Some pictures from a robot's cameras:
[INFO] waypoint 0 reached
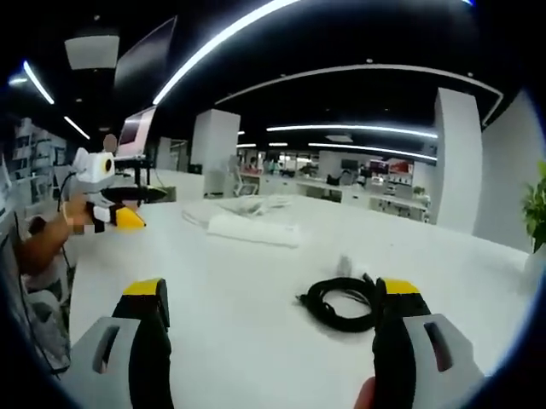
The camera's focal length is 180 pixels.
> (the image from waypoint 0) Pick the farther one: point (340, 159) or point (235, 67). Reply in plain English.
Point (340, 159), I'd say.
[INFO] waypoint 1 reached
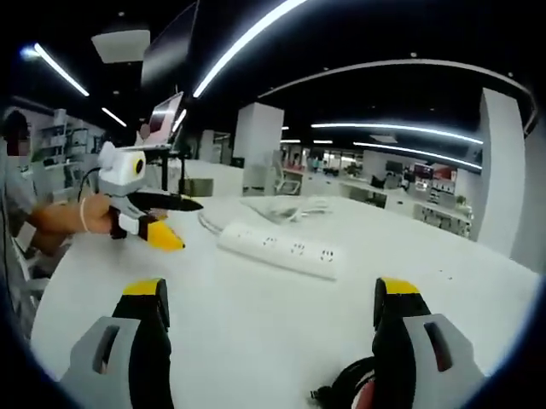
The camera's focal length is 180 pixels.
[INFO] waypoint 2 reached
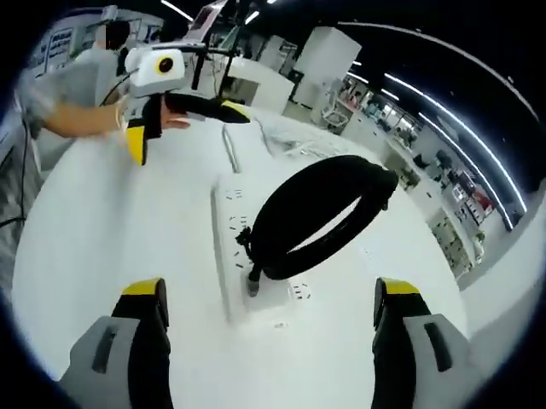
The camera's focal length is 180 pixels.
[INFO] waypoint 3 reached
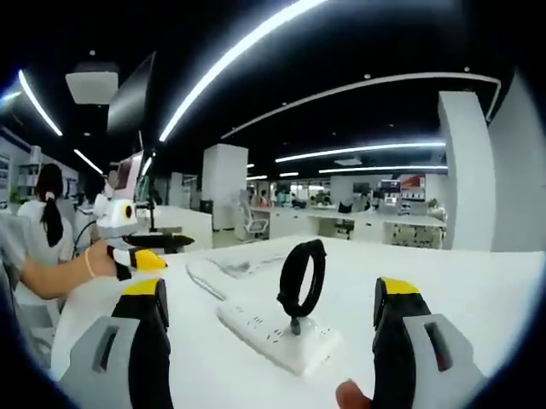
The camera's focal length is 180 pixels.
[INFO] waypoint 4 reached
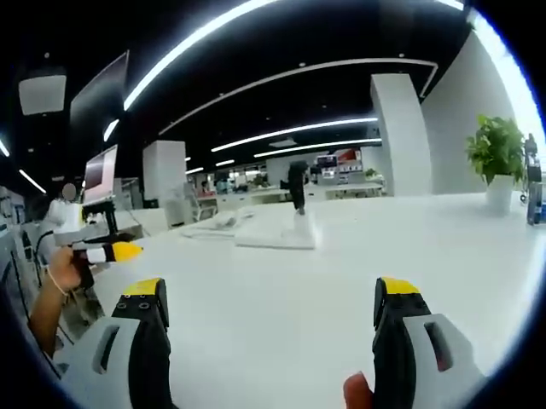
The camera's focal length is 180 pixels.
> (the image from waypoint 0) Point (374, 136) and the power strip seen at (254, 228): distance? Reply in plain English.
~5.06 metres
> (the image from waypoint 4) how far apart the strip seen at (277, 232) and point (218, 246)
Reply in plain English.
Estimated: 0.16 metres.
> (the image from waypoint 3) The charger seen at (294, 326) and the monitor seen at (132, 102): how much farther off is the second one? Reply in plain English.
0.39 metres more distance.
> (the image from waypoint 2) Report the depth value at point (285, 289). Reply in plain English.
0.17 metres.
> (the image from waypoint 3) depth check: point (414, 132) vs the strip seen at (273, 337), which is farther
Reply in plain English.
point (414, 132)
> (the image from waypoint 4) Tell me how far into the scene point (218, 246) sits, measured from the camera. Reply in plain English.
Depth: 0.45 metres.
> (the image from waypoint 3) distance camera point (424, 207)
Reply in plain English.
Approximately 3.12 metres.
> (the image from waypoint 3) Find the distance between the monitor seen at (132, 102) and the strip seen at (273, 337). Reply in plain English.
Around 0.99 metres, point to point.
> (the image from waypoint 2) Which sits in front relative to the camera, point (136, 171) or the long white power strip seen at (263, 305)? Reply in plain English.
The long white power strip seen at (263, 305) is closer to the camera.
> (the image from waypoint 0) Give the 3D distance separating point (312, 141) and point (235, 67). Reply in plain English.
Looks like 3.23 metres.
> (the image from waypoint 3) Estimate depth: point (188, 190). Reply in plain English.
5.20 metres from the camera.
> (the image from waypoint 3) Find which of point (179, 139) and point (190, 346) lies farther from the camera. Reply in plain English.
I'd go with point (179, 139).
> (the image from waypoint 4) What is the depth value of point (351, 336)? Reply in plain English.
Looks like 0.13 metres.
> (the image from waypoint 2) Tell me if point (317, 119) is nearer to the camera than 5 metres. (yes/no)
Yes
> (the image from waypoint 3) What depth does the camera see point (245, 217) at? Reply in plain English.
Point (245, 217) sits about 3.48 metres away.
